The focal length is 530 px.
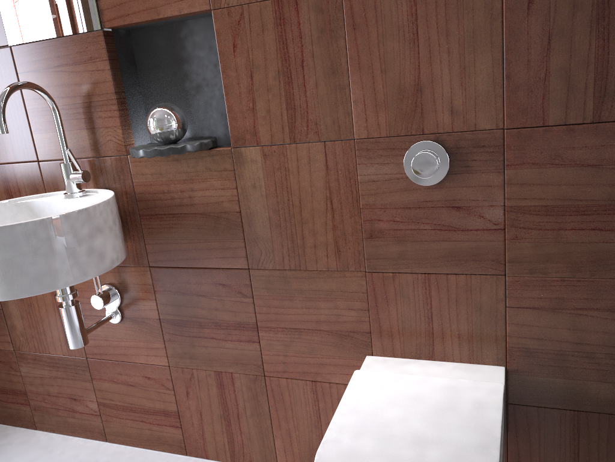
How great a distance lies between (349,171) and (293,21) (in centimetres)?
35

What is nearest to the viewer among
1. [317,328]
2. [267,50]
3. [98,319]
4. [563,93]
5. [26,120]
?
[563,93]

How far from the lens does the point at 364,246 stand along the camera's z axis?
126cm

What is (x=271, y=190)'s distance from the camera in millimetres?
1309

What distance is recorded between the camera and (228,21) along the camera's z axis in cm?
122

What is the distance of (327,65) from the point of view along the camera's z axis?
46.2 inches

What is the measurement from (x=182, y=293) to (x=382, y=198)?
2.12 ft

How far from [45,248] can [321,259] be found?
2.06 ft

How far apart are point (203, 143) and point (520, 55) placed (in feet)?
2.40

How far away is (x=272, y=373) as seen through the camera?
4.82 ft

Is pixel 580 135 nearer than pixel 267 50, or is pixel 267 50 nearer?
pixel 580 135

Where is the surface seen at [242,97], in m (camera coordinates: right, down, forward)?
(-0.15, -0.32, 1.26)

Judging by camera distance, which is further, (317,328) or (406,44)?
(317,328)

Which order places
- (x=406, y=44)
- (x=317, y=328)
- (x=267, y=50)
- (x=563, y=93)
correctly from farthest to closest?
1. (x=317, y=328)
2. (x=267, y=50)
3. (x=406, y=44)
4. (x=563, y=93)

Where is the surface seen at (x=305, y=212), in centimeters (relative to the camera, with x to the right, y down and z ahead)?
(-1, -4, 130)

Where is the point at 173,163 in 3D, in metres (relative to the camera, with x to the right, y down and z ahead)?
(-0.35, -0.17, 1.38)

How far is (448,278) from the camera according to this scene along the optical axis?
47.8 inches

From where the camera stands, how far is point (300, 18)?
1164 millimetres

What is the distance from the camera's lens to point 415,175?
1.16 metres

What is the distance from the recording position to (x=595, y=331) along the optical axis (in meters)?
1.13

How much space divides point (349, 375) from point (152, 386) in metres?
0.65

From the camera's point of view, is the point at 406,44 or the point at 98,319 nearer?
the point at 406,44

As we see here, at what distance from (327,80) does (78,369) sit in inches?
49.0
